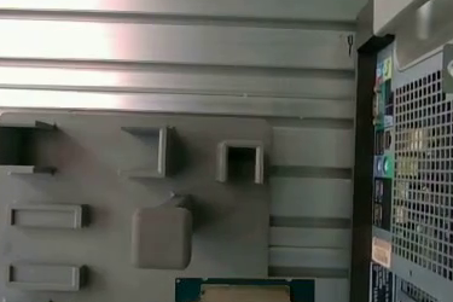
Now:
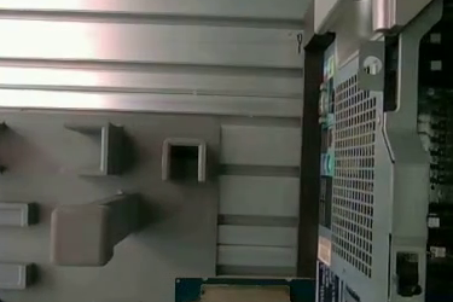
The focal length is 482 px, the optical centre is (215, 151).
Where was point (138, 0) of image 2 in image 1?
[188, 2]
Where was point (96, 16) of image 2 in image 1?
[145, 17]
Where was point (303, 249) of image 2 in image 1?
[357, 250]
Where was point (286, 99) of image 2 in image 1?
[336, 101]
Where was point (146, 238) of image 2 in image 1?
[199, 240]
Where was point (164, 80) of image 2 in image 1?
[215, 81]
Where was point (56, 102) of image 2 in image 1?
[106, 103]
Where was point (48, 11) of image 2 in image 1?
[98, 12]
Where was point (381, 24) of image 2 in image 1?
out of view
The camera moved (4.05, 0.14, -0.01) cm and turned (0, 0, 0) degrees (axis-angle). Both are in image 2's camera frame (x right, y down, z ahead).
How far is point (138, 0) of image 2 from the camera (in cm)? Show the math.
Same point in image 1: (188, 2)
Lens distortion: small
Without the rotation = (188, 2) rotated by (0, 0, 0) degrees = (188, 2)
Parallax in x = 188 - 138 = 50 px
Pixels from centre = 188 - 215 = -27 px
Depth = (focal length * move right - pixels from centre * move ahead) / parallax = (482 * 4.05 - (-27) * (-0.01)) / 50 = (1952.1 - 0.27) / 50 = 1951.83 / 50 = 39.0 cm
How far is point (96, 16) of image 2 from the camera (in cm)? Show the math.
Same point in image 1: (145, 17)
Lens distortion: small
Without the rotation = (145, 17) rotated by (0, 0, 0) degrees = (145, 17)
Parallax in x = 145 - 96 = 49 px
Pixels from centre = 145 - 215 = -70 px
Depth = (focal length * move right - pixels from centre * move ahead) / parallax = (482 * 4.05 - (-70) * (-0.01)) / 49 = (1952.1 - 0.7) / 49 = 1951.4 / 49 = 39.8 cm
